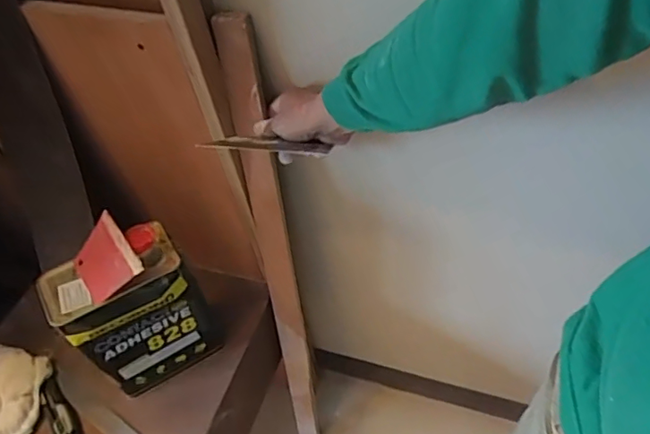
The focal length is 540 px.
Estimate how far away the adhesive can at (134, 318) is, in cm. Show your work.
Edge pixels: (74, 258), (147, 391)
Actual size ~ 22.0 cm
Size in pixels = sqrt((147 - 74)**2 + (391 - 258)**2) = 152 px
Depth = focal length * actual size / size in pixels = 540 * 22.0 / 152 = 78.2 cm
